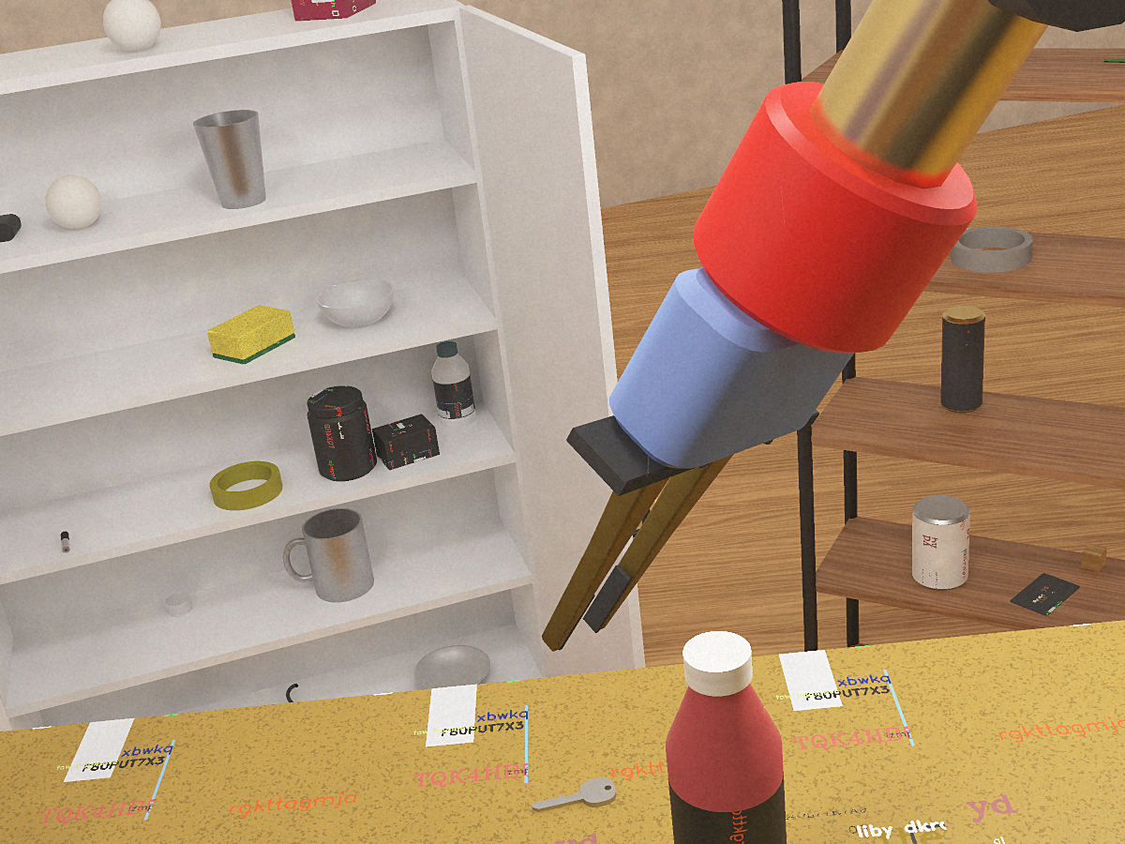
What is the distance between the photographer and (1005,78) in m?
0.343

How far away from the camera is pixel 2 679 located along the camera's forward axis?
74.91 inches

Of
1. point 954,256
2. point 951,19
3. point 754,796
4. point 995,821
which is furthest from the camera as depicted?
point 954,256

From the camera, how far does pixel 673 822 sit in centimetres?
64.4

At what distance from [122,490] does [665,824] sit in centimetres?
140.6

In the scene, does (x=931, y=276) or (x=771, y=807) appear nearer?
(x=931, y=276)

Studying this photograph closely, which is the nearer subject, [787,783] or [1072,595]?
[787,783]

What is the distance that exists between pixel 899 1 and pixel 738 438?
13.1 cm

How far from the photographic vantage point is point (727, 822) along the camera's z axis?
0.616m

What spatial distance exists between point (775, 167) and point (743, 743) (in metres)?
0.325

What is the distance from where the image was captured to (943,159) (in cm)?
35.4

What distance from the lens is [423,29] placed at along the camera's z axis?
1.858m

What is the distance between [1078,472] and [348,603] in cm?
102.7

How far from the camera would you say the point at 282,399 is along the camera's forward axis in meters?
2.014

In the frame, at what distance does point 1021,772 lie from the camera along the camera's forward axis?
2.492ft

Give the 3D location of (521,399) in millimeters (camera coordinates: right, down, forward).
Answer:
(-55, -31, 1865)

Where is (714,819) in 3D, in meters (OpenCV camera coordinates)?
(0.068, 0.178, 0.617)
